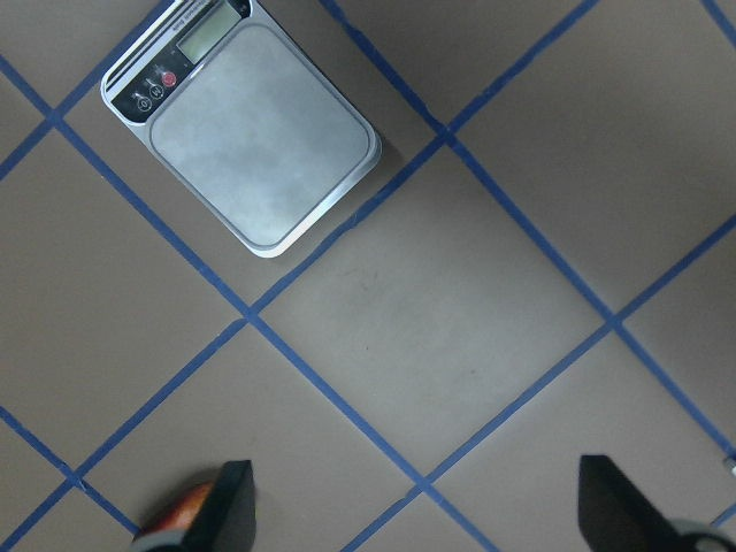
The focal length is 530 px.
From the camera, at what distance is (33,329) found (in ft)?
1.604

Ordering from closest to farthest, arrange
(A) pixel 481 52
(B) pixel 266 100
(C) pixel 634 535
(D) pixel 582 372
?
(C) pixel 634 535 < (B) pixel 266 100 < (A) pixel 481 52 < (D) pixel 582 372

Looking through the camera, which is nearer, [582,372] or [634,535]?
[634,535]

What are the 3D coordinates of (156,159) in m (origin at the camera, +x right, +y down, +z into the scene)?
(-0.188, -0.104, 0.467)

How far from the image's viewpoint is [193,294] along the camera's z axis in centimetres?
48.7

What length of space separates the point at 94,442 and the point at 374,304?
298 millimetres

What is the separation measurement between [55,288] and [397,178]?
0.324m

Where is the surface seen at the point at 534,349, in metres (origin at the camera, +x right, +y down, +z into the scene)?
(0.153, 0.067, 0.502)

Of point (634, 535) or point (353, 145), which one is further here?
point (353, 145)

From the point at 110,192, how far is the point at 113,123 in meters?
0.059

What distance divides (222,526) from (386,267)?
0.379 m

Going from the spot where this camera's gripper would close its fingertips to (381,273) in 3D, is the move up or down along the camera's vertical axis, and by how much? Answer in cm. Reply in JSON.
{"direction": "up", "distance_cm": 6.2}

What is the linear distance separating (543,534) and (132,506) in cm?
40.6

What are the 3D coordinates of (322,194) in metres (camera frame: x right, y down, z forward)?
(-0.040, -0.069, 0.439)

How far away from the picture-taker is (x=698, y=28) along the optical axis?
0.458 m

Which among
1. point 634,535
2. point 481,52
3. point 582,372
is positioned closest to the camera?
point 634,535

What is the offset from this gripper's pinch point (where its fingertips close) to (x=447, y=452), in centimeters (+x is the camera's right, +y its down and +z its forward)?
(6.2, 11.1, 35.6)

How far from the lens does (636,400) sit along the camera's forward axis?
51.2 cm

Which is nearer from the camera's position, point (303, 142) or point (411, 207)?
point (303, 142)

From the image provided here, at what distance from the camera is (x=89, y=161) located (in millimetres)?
466

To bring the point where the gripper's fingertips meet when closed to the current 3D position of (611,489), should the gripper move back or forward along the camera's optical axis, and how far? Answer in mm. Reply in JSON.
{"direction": "back", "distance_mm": 36}

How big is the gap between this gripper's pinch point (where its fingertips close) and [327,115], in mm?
331

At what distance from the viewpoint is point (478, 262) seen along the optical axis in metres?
0.488

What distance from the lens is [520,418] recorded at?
51.3 centimetres

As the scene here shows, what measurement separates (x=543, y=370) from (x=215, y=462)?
0.326 metres

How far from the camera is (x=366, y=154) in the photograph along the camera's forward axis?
17.09 inches

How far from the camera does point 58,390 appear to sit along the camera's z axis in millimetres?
498
